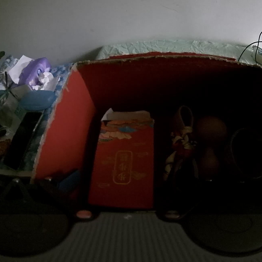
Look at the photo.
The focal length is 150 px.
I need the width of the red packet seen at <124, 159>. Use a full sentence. The real width of the red packet seen at <124, 159> is roughly 0.079 metres.
